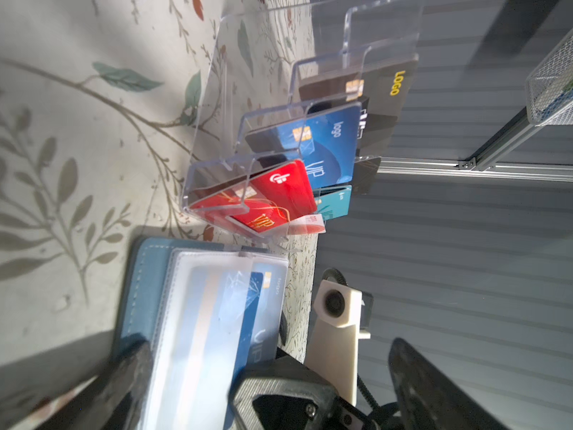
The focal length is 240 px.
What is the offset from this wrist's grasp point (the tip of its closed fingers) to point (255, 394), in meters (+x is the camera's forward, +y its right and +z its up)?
(0.048, -0.011, -0.049)

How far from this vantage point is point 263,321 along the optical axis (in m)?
0.17

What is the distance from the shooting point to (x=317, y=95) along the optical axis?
118 millimetres

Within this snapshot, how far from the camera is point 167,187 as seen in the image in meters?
0.10

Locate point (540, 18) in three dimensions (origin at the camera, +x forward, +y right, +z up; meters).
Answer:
(0.384, 0.370, 0.270)

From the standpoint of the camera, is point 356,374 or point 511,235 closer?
point 356,374

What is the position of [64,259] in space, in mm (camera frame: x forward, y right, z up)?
(63, -63, -12)

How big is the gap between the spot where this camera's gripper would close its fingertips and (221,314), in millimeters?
43

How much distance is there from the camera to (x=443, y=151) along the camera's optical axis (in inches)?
29.24

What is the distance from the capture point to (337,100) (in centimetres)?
10.7

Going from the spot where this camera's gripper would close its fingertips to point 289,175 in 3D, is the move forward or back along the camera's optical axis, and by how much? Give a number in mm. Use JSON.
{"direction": "forward", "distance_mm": 21}

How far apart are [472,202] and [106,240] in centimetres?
92.5

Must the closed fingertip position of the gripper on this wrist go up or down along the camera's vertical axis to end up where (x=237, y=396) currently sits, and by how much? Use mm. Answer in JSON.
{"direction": "down", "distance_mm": 46}

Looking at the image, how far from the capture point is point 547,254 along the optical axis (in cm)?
70.5

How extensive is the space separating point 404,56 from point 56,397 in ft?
0.55

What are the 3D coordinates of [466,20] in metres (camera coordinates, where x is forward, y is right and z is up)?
(0.397, 0.277, 0.281)

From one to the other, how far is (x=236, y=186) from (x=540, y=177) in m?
0.98

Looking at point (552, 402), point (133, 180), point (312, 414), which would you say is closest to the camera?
point (133, 180)

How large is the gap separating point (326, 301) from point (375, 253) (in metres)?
0.62

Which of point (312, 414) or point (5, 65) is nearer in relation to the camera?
point (5, 65)

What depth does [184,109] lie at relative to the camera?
0.11 metres

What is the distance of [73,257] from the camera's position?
2.58 inches

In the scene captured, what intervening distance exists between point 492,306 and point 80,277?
0.91 metres

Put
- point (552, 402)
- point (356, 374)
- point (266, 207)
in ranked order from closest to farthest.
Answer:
point (266, 207)
point (356, 374)
point (552, 402)

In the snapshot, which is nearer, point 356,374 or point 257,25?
point 257,25

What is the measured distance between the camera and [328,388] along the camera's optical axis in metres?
0.17

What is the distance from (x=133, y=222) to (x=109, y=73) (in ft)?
0.15
